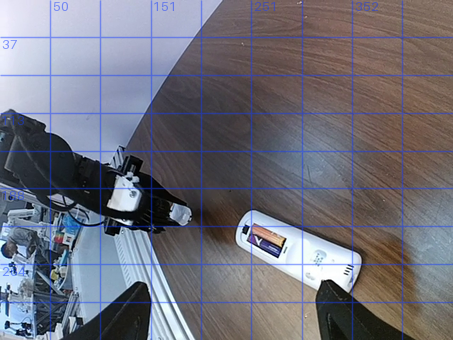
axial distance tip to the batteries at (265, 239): 125 millimeters.
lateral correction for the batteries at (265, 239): Right.
